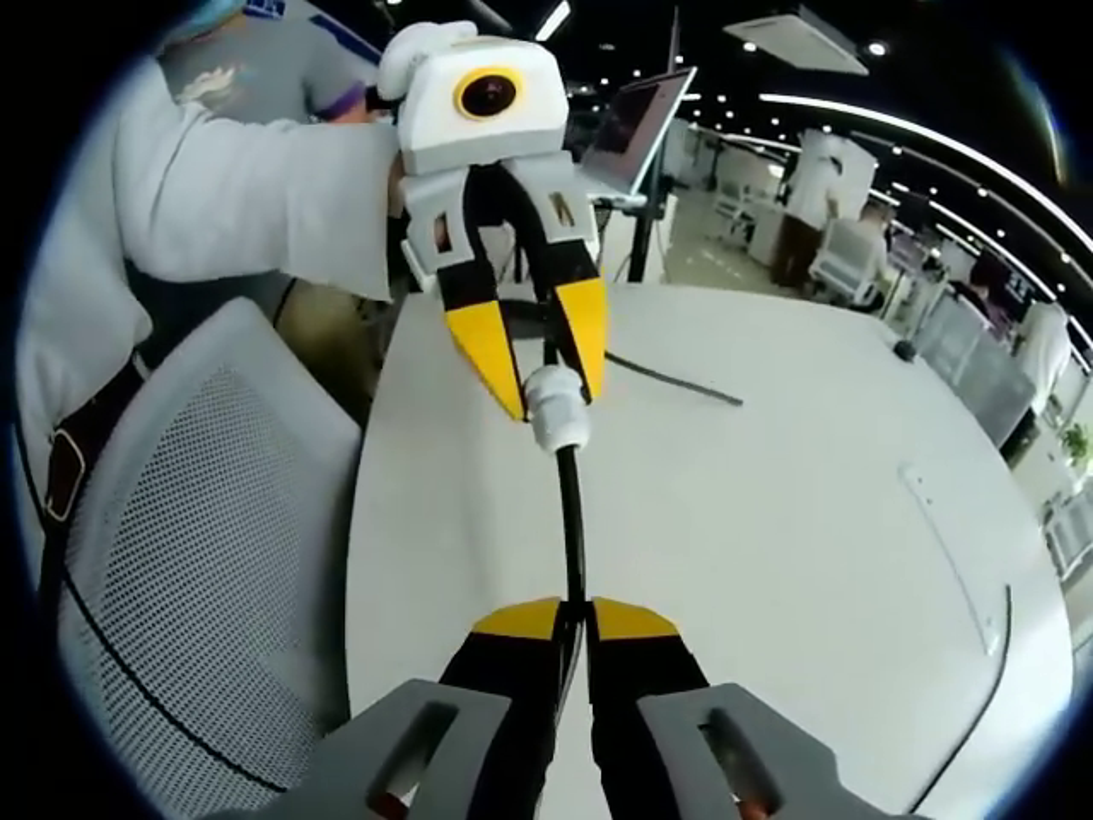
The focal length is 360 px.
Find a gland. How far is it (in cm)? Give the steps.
Position in the image: (557, 407)
Edges: (526, 414), (585, 401)
Size in pixels = sqrt((585 - 526)**2 + (414 - 401)**2) = 60 px
Real size ~ 2.1 cm
Depth = focal length * real size / size in pixels = 360 * 2.1 / 60 = 12.6 cm
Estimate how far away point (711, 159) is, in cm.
384.7
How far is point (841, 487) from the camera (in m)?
0.28
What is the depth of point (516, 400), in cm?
13.3
